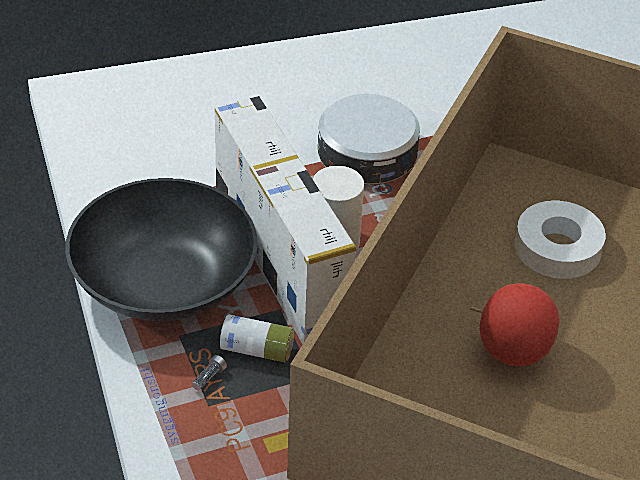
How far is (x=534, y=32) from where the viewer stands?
137.0 centimetres

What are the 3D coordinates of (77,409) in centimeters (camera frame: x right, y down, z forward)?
(-31.7, 22.2, 189.7)

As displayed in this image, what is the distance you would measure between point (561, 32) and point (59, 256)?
969 millimetres

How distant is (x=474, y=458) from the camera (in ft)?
2.926

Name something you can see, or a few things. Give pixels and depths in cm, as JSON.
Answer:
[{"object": "bolt", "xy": [209, 371], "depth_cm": 104.7}, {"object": "box", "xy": [282, 212], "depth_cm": 104.8}]

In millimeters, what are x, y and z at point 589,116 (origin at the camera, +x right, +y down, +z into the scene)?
(220, -101, 1186)

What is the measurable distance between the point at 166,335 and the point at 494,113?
348mm

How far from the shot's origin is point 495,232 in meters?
1.169

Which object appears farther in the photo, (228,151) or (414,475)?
(228,151)

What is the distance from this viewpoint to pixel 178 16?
2.520 metres

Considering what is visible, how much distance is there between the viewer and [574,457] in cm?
101.1

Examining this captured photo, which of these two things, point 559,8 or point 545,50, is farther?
point 559,8

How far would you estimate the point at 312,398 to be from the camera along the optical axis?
92.3 centimetres

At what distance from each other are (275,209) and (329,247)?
0.056 meters

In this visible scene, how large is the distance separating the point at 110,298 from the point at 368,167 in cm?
24.4

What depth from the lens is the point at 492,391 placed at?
1.051 m

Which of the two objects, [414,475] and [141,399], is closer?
[414,475]

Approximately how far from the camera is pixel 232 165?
3.702 feet
